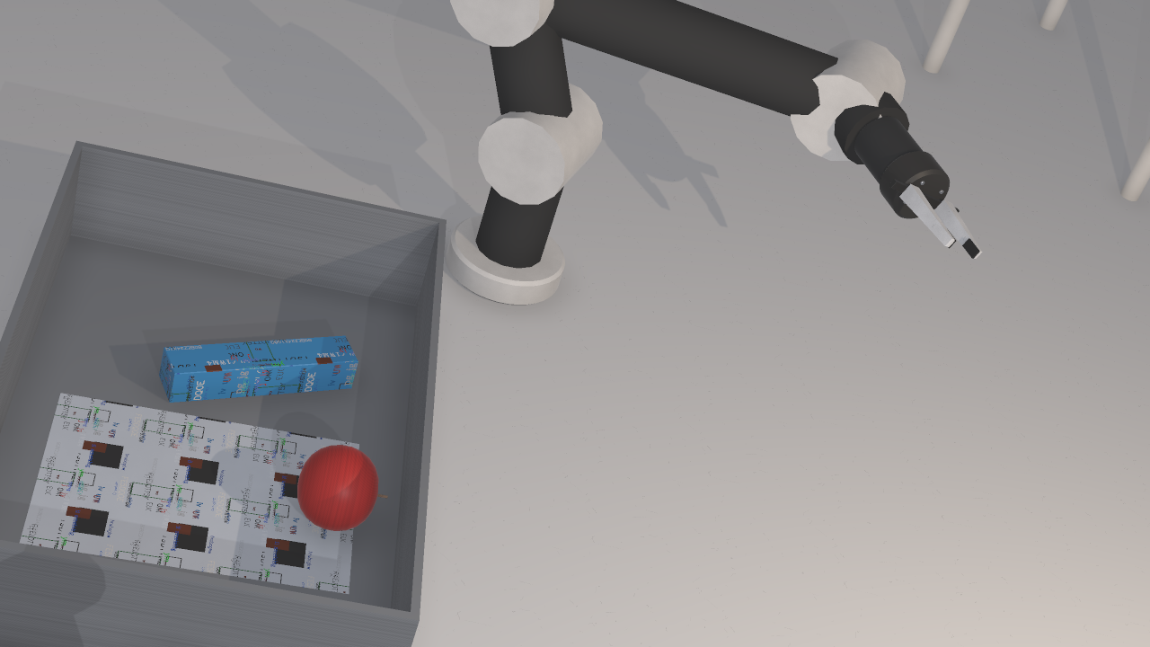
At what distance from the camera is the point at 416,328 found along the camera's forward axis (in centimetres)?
202.0

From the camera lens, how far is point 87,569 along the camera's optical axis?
4.908ft

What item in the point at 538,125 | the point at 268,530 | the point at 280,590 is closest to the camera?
the point at 280,590

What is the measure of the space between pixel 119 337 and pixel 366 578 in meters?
0.394

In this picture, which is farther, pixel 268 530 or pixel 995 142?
pixel 995 142

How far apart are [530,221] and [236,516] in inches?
20.97

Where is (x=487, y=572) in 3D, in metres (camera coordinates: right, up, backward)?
(-0.084, -0.240, -1.777)

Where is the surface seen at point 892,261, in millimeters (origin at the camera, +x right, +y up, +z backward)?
(419, 81, -2438)

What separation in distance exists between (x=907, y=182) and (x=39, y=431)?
92.9 centimetres

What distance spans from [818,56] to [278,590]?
3.009 feet

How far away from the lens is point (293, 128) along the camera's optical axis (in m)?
2.304

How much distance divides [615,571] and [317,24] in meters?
1.035

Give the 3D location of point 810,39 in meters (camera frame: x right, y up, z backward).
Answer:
(0.371, 0.446, -2.906)

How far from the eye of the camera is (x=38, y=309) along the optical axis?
1848 millimetres

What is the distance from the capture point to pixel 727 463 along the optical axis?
2.009 m

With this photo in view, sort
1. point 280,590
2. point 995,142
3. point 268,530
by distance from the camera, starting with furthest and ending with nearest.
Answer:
point 995,142 → point 268,530 → point 280,590

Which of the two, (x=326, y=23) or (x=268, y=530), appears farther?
(x=326, y=23)

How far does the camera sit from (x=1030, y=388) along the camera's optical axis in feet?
7.503

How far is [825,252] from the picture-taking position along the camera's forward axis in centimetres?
241.2

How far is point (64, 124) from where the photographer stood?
2.179 m

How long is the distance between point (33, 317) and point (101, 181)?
0.209 m

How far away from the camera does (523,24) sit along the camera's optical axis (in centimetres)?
194.8
